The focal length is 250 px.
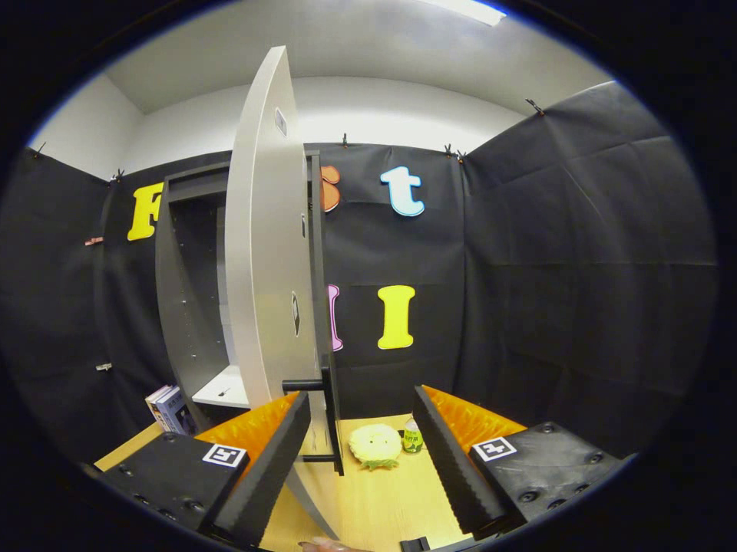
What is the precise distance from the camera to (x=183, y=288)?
0.506 meters

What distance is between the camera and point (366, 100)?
106.4 cm

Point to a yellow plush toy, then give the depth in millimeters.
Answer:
[375, 445], 559 millimeters

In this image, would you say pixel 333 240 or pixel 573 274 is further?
pixel 333 240

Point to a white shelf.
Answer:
(224, 389)

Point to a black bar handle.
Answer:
[332,417]

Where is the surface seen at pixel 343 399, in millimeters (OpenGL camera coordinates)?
(-107, -638, -1002)

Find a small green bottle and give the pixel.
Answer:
[411,437]

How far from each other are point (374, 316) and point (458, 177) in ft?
2.903

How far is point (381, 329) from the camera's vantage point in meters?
1.049

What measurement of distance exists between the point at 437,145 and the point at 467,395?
147.5 centimetres

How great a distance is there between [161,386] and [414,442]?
1.091 m

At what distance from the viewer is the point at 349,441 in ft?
1.978

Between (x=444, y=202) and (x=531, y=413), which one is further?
(x=444, y=202)

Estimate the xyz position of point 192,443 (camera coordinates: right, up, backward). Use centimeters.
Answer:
(-6.7, -7.3, -5.6)

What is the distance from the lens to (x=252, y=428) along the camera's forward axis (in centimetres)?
8.8

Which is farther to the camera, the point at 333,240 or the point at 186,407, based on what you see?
the point at 333,240

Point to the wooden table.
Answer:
[381, 505]

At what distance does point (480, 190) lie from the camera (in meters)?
1.012

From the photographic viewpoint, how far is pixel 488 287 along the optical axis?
0.997 meters

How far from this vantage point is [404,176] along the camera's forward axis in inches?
41.97

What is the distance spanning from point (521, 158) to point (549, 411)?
1.035 metres

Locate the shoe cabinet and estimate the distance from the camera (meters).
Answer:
(191, 307), 0.535 meters
